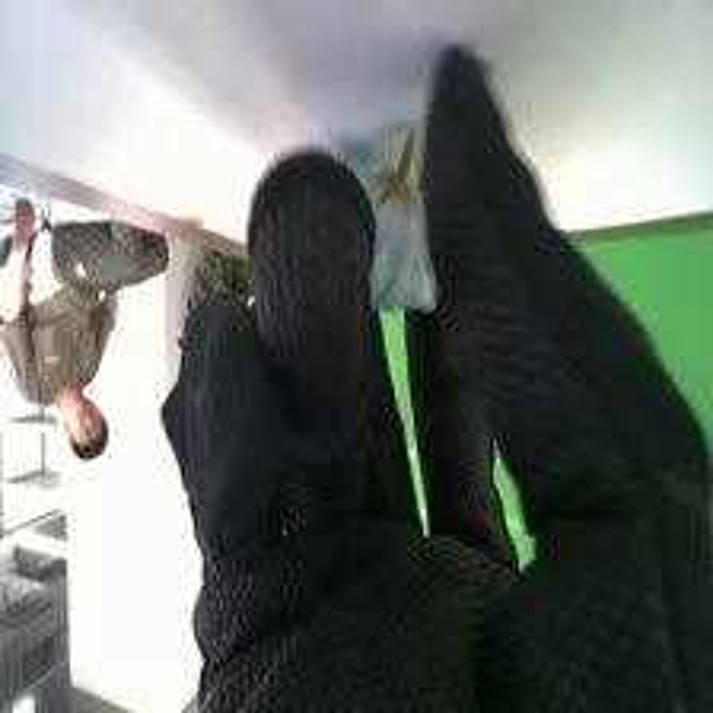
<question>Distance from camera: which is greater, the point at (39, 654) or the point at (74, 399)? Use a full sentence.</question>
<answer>Between the point at (39, 654) and the point at (74, 399), the one lying at greater depth is the point at (39, 654).</answer>
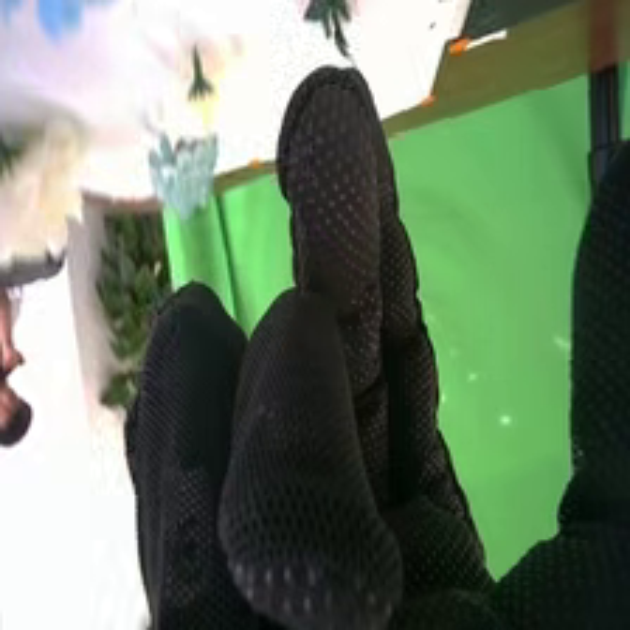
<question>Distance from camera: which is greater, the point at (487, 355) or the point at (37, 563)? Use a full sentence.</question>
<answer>Between the point at (487, 355) and the point at (37, 563), the one lying at greater depth is the point at (37, 563).</answer>
